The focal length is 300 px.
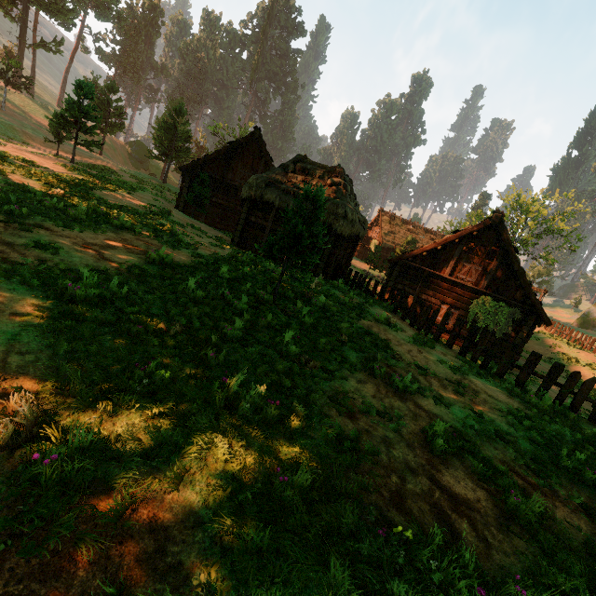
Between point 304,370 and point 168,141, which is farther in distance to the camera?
point 168,141

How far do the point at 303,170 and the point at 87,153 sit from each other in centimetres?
3138

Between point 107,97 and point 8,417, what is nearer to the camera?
point 8,417

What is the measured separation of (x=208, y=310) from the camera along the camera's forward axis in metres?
6.84

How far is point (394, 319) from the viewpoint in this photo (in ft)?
39.0

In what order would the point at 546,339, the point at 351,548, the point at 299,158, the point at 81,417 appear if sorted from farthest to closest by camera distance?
1. the point at 546,339
2. the point at 299,158
3. the point at 81,417
4. the point at 351,548

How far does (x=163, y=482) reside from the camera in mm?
2838

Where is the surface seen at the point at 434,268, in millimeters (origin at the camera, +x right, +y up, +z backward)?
(8677, 1866, -18953)

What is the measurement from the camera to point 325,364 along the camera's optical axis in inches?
253

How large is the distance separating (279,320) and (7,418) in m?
5.70

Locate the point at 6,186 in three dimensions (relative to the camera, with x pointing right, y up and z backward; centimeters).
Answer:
(-981, 374, -1002)

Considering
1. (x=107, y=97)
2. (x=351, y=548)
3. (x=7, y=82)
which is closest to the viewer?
(x=351, y=548)

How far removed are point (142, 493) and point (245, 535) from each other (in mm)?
975

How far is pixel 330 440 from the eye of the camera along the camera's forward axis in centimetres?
427

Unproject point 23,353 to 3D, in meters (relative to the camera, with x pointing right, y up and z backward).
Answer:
(-3.42, -0.69, -3.72)

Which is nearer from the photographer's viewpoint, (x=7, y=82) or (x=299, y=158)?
(x=299, y=158)

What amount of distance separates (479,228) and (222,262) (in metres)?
14.8

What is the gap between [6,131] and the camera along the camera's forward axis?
27.0 meters

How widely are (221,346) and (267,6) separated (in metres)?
97.9

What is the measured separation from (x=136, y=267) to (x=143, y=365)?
163 inches

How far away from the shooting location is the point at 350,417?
4973 mm

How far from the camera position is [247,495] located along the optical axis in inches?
118

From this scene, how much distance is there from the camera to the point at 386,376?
23.1ft
